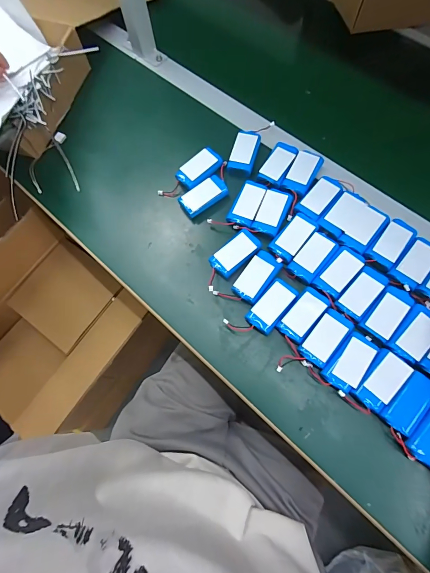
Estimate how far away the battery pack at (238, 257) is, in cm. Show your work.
Edges: (216, 271), (254, 236)
Actual span: about 7.0 cm
Span in pixels = sqrt((254 - 216)^2 + (271 - 236)^2) = 52 px
Focal length: about 320 px
Depth = focal length * actual span / span in pixels = 320 * 7.0 / 52 = 43.1 cm
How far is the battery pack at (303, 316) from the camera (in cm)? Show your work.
Edges: (319, 293), (287, 336)
Actual span: about 6.7 cm
Span in pixels = sqrt((319 - 287)^2 + (336 - 293)^2) = 54 px
Depth = focal length * actual span / span in pixels = 320 * 6.7 / 54 = 39.7 cm
